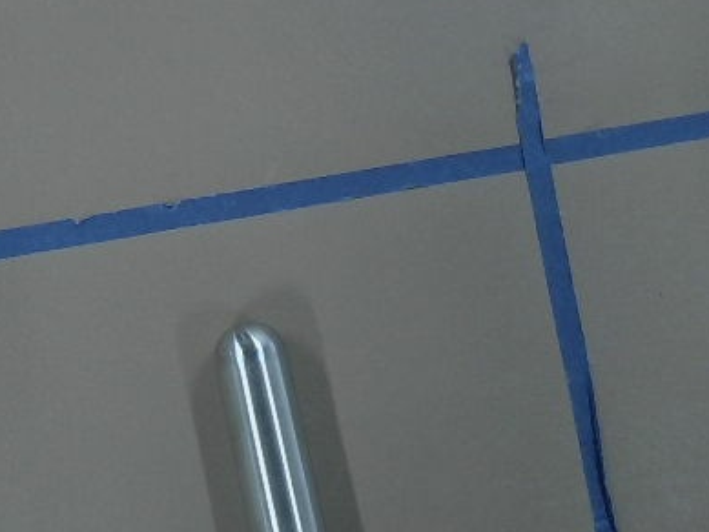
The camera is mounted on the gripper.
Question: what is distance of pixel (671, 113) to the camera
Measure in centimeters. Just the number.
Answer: 32.8

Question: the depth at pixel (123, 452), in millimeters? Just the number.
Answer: 285

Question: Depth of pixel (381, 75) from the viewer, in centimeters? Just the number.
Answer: 30.7

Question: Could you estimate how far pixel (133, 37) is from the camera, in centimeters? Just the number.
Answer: 29.0

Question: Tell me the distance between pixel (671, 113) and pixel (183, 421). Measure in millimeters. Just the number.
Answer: 213

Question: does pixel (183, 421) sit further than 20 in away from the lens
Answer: No.

